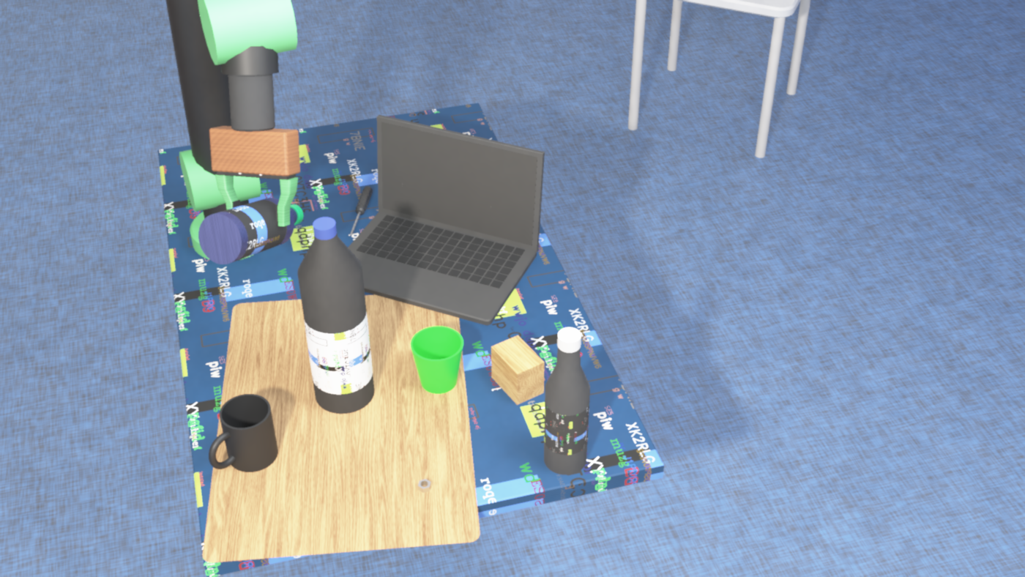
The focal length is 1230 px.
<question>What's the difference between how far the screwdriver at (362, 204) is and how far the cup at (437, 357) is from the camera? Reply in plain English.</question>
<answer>Looks like 0.32 m.</answer>
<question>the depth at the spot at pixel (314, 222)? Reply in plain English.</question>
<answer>Roughly 1.64 m from the viewpoint.</answer>
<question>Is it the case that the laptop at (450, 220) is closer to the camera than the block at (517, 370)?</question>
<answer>No</answer>
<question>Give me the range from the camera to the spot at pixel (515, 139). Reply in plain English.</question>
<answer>About 3.57 m from the camera.</answer>
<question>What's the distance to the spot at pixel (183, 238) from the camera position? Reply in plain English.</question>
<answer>2.14 m.</answer>
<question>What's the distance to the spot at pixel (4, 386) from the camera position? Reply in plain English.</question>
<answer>Depth: 2.77 m.</answer>
